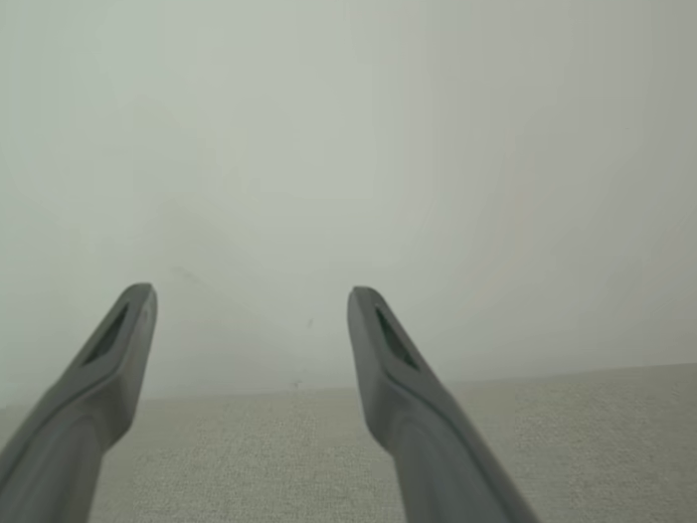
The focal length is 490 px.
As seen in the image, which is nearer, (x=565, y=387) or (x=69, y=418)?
(x=69, y=418)

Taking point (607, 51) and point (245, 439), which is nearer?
point (245, 439)

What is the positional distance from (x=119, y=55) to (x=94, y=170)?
15.4 cm

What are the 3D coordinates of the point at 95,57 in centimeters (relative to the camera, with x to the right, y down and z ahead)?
(-31.7, -25.9, 55.9)

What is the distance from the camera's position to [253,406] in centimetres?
46.3

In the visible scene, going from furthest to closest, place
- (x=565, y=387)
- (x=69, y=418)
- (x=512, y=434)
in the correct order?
(x=565, y=387) > (x=512, y=434) > (x=69, y=418)

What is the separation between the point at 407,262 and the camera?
2.103 feet

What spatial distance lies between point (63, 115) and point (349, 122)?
375mm

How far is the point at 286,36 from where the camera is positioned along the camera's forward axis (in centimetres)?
56.0

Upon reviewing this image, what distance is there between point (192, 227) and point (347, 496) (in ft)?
1.336

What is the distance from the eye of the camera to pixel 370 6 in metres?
0.554

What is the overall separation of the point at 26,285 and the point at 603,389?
70.5 cm

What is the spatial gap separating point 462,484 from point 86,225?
668mm

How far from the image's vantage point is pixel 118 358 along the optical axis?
0.269ft

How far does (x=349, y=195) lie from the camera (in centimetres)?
61.5

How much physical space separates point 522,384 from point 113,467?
0.356 m

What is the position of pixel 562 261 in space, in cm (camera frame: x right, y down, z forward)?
(25.3, -0.2, 64.3)

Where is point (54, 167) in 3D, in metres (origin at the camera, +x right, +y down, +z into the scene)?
(-0.396, -0.126, 0.597)

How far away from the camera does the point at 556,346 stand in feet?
2.213

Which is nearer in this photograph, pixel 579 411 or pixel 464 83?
pixel 579 411

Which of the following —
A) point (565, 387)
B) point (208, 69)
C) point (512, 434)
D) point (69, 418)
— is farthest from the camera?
point (208, 69)

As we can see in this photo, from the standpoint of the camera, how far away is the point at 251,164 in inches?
23.70

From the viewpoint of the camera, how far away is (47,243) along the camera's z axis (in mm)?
627
